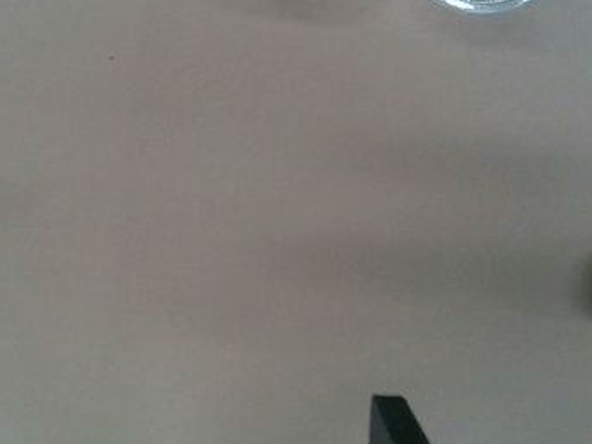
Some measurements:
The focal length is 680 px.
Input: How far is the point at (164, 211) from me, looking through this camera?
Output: Close to 538 mm.
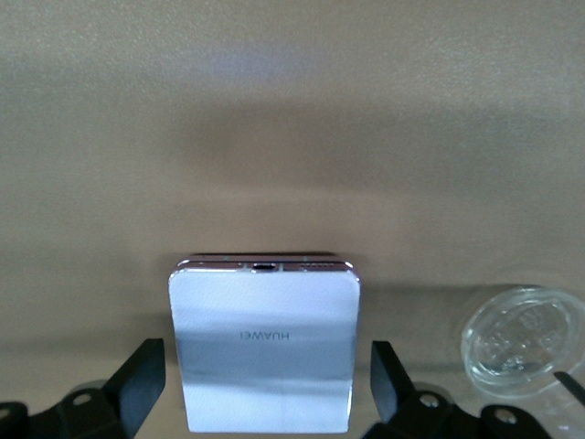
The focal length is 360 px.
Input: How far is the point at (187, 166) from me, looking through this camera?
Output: Close to 135 mm.
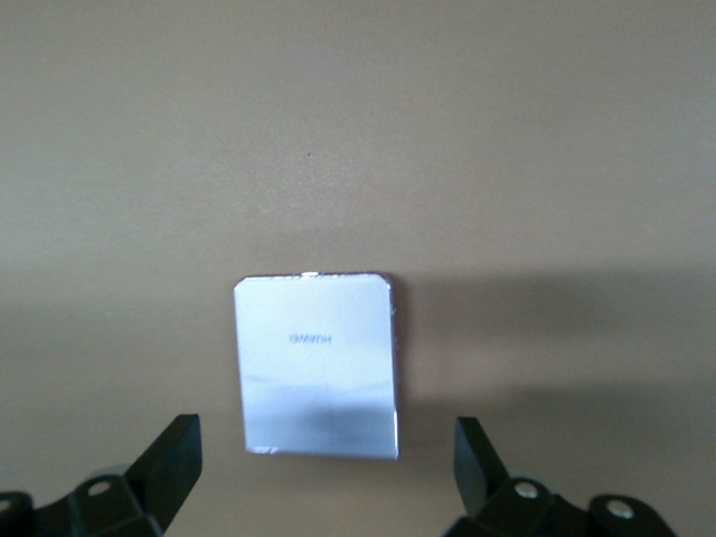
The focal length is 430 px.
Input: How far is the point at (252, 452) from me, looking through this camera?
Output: Close to 221 mm.
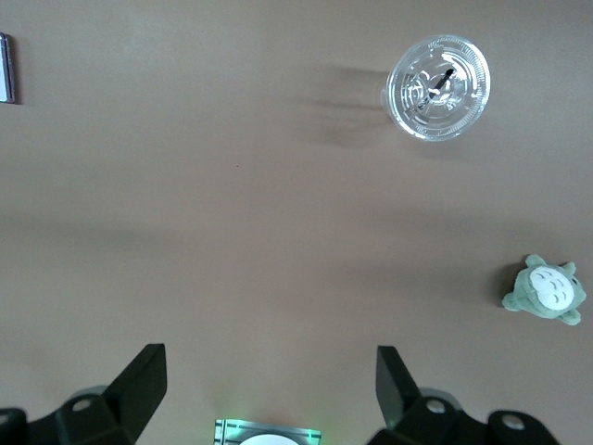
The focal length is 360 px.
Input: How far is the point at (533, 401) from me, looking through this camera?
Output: Close to 609 mm.
